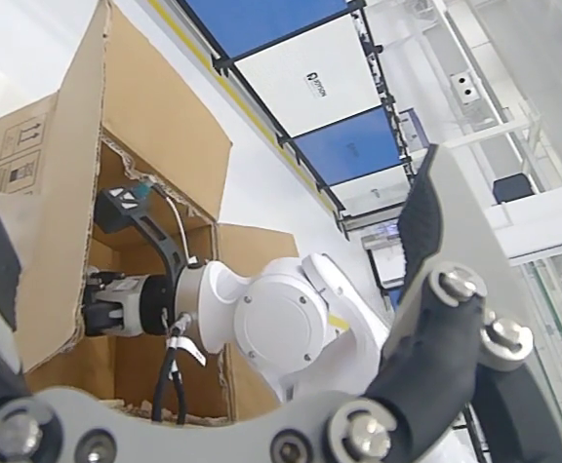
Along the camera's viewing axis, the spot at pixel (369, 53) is 3.35 metres out.
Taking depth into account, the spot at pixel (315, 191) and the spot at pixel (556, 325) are 3.84 metres apart.
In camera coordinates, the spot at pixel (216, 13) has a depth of 2.66 metres.
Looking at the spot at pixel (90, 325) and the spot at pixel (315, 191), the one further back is the spot at pixel (315, 191).
